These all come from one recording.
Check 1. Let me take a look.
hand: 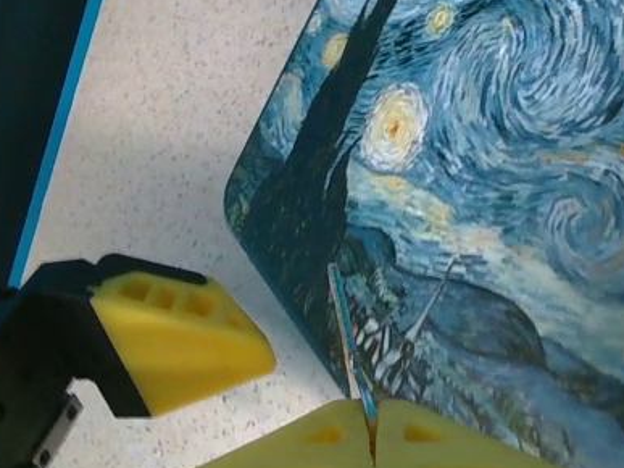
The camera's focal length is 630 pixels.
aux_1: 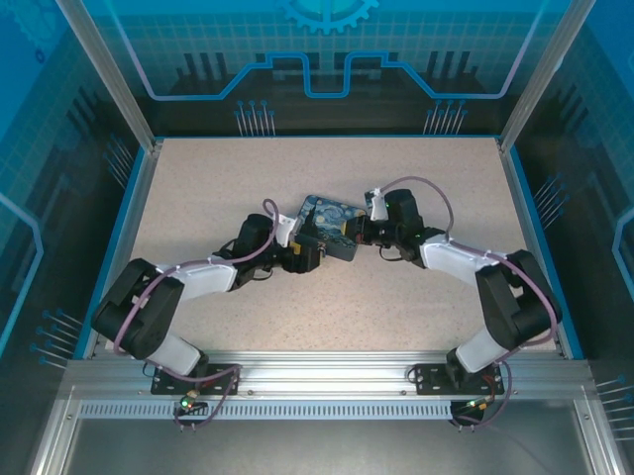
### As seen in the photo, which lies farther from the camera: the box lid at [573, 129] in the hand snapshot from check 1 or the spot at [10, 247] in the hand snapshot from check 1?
the spot at [10, 247] in the hand snapshot from check 1

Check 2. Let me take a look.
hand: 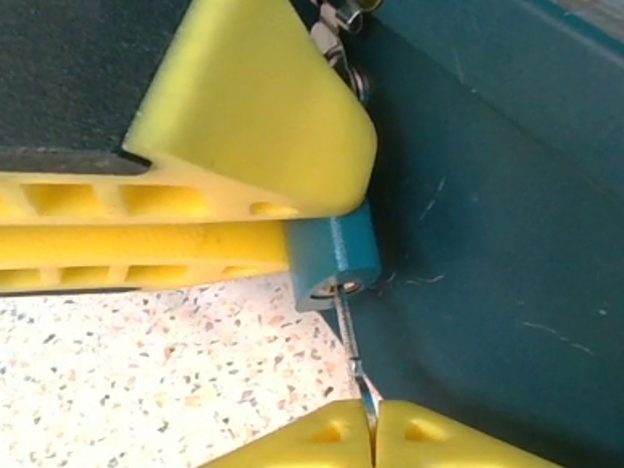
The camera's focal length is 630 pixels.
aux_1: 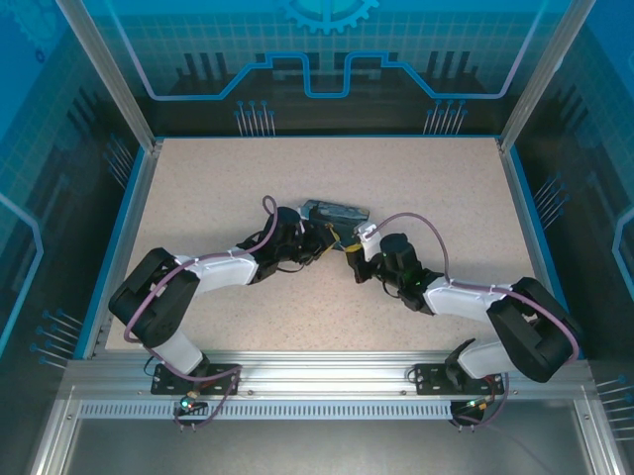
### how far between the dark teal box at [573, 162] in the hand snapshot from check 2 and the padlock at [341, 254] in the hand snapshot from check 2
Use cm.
roughly 3.8 cm

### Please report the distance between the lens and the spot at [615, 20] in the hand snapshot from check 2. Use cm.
roughly 7.6 cm

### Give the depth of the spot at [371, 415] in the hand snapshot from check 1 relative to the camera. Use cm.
roughly 8.6 cm

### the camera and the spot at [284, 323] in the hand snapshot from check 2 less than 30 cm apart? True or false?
true

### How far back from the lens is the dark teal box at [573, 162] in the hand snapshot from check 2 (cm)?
roughly 7.5 cm

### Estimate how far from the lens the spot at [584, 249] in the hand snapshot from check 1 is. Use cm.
roughly 11.4 cm

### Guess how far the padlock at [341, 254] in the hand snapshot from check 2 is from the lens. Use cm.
roughly 9.7 cm

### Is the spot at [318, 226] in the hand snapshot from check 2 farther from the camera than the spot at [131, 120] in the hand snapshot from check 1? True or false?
false

